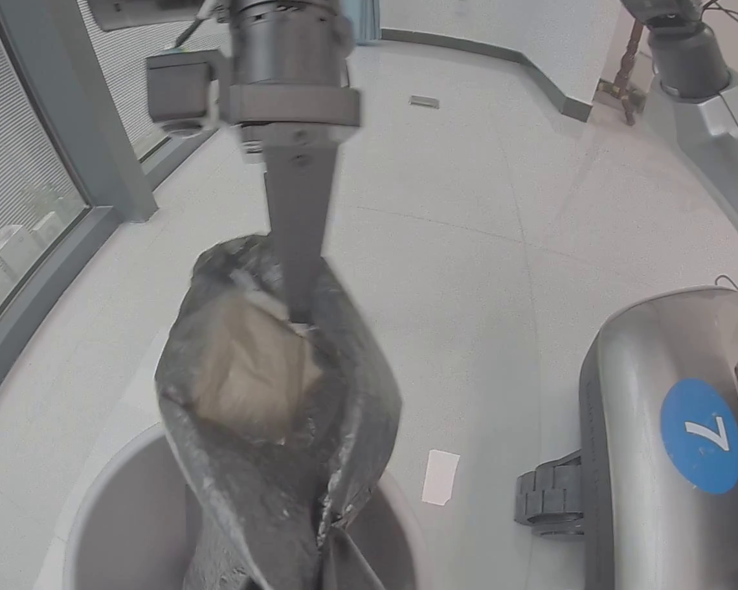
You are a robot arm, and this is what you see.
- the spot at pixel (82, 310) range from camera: 51.5 centimeters.
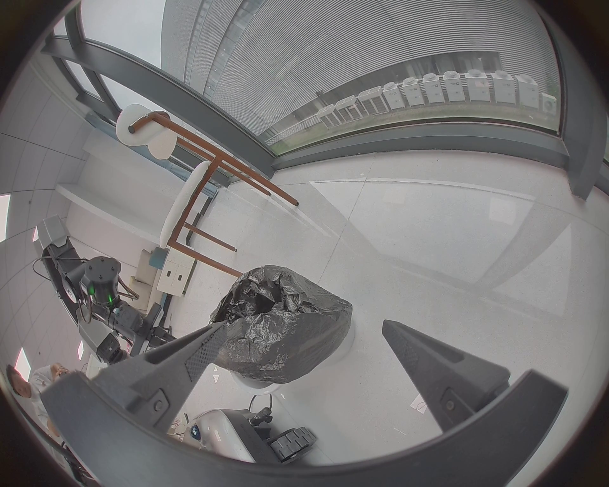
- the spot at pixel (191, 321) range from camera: 125.4 centimeters.
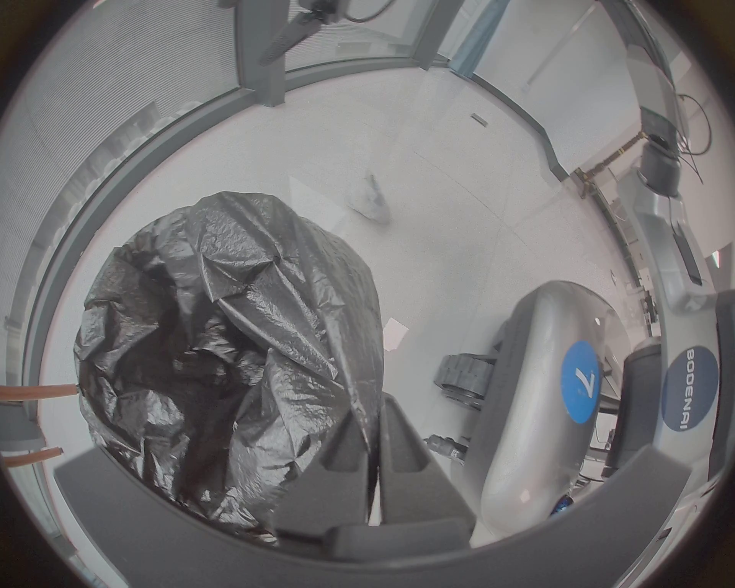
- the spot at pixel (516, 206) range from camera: 62.0 centimeters.
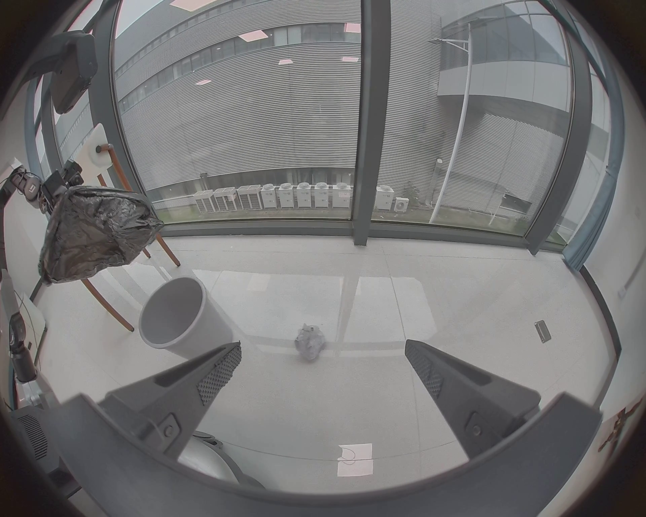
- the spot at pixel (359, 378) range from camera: 45.2 centimeters.
